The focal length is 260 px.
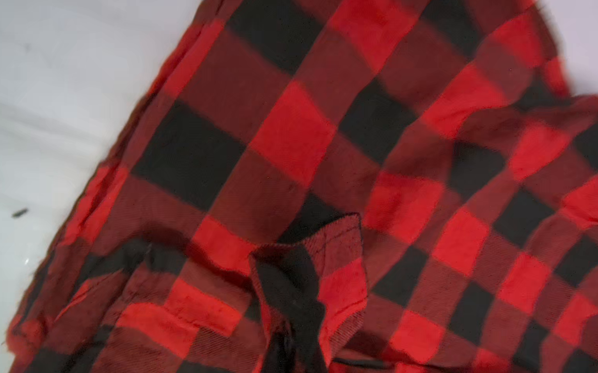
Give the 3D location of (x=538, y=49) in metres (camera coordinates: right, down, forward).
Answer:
(0.166, -0.088, 0.188)

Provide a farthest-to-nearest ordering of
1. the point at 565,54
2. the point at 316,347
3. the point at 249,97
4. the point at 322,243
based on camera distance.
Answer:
1. the point at 565,54
2. the point at 249,97
3. the point at 322,243
4. the point at 316,347

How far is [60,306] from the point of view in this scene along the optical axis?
0.410 ft

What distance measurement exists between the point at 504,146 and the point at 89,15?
0.256 meters

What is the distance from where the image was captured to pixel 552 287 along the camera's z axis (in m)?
0.226

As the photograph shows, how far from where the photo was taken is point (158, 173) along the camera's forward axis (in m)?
0.130

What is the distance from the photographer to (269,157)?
142 mm

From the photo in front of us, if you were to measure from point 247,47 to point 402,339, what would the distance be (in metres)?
0.199

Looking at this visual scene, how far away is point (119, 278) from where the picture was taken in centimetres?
12.7

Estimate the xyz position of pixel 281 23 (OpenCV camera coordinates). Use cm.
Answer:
(-1.0, -8.2, 14.5)

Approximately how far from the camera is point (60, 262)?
12.3cm

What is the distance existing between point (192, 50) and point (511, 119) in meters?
0.217

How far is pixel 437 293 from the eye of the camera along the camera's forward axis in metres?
0.188

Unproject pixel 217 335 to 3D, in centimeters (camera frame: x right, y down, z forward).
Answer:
(-4.5, 7.6, 13.9)

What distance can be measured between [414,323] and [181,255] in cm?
16.1

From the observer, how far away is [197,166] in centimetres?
13.3

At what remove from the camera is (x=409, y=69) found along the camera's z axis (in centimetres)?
17.0

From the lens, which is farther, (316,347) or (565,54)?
(565,54)

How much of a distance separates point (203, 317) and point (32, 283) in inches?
3.23

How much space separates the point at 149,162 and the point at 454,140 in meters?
0.191

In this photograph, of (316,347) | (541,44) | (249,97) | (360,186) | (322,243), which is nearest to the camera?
(316,347)

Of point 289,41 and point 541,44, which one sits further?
point 541,44

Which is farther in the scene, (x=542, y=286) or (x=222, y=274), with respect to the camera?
(x=542, y=286)
